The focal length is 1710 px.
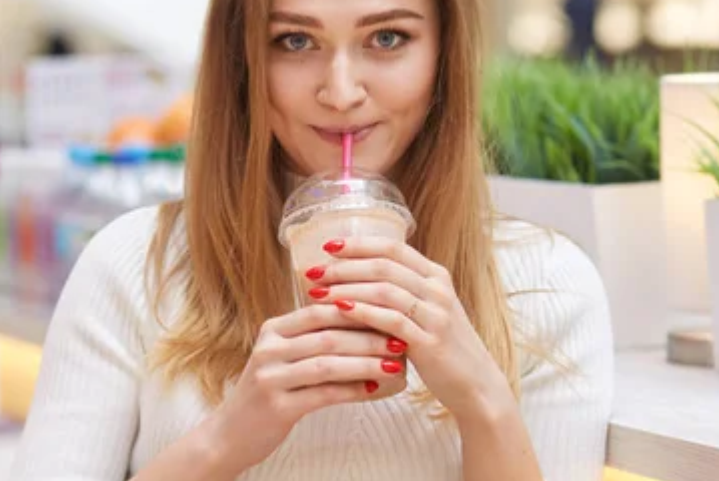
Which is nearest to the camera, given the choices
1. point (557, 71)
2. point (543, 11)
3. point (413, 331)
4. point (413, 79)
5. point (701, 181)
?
point (413, 331)

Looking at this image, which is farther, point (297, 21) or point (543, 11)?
point (543, 11)

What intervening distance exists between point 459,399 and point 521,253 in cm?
38

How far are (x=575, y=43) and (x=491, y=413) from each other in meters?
9.70

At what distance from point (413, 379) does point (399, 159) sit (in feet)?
0.84

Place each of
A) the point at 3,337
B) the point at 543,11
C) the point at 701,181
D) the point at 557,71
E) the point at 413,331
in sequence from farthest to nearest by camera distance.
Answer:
the point at 543,11 → the point at 3,337 → the point at 557,71 → the point at 701,181 → the point at 413,331

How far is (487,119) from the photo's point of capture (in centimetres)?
266

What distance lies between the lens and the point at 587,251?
7.95ft

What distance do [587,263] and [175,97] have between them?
2.50 m

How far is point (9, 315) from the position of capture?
11.7 feet

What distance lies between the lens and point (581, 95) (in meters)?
2.59

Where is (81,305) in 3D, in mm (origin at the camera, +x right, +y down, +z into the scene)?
(-318, 74, 1952)

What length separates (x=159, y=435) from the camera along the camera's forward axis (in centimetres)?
188

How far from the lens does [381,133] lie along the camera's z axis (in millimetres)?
1870

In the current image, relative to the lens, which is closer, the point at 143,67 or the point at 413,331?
the point at 413,331

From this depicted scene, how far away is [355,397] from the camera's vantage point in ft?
5.30

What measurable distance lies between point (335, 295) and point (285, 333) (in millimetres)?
75

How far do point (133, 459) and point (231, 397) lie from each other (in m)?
0.29

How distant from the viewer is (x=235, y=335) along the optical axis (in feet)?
6.22

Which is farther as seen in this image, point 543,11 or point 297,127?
point 543,11

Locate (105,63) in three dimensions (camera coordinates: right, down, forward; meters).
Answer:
(-0.64, -0.45, 4.31)

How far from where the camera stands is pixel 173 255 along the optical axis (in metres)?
2.00

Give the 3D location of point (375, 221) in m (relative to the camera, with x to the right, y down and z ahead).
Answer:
(0.02, -0.02, 1.61)
